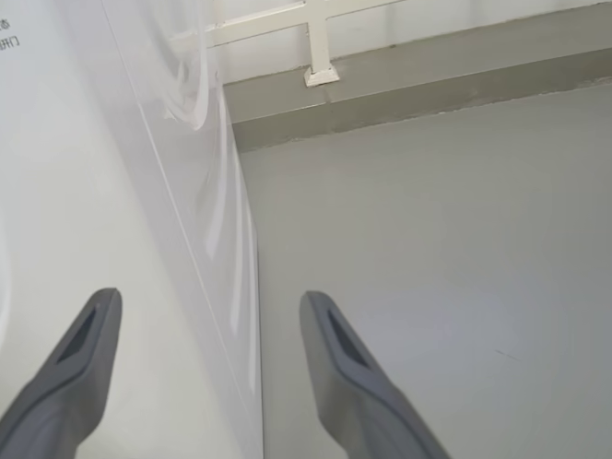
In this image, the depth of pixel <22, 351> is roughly 25.0 centimetres.
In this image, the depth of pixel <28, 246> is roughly 20.1 centimetres.
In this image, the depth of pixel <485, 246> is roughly 66.8 centimetres.
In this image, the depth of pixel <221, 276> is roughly 36.5 centimetres.
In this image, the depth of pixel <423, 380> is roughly 52.4 centimetres.
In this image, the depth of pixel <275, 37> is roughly 97.2 centimetres.
